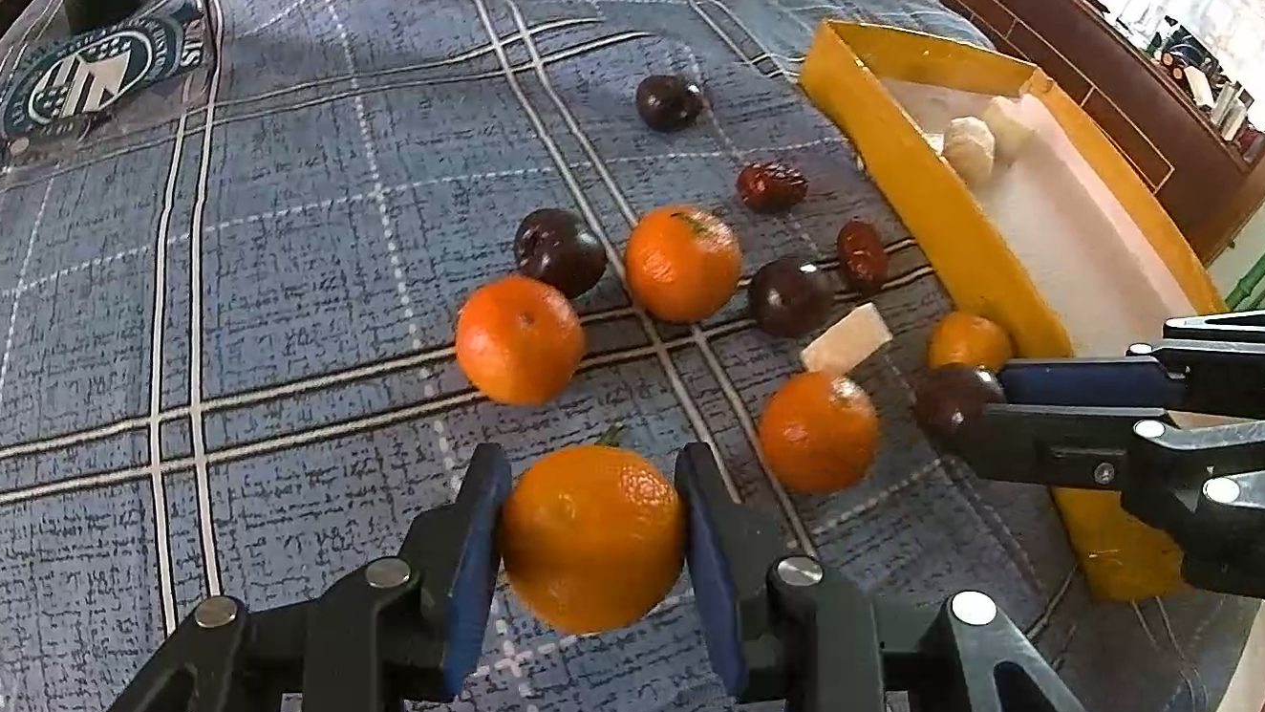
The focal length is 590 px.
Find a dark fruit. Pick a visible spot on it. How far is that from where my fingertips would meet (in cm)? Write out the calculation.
Where the fingertips would meet: pixel (593, 459), depth ≈ 13.1 cm
Dark fruit: pixel (556, 247), depth ≈ 17.4 cm
Forward = object depth − fingertip depth = 17.4 − 13.1 = 4.3 cm
Right of the fingertips ≈ -1.1 cm
Down from the fingertips ≈ -5.2 cm
Straight-line distance = √(forward² + right² + down²) = √(4.3² + (-1.1)² + (-5.2)²) = 6.8 cm
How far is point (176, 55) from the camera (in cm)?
23.6
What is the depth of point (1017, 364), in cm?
13.5
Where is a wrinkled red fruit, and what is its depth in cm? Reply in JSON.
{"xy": [768, 186], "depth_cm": 22.1}
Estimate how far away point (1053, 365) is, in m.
0.125
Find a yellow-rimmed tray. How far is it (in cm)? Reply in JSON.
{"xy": [1065, 251], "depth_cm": 25.8}
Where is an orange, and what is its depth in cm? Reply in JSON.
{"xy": [593, 523], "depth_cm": 9.6}
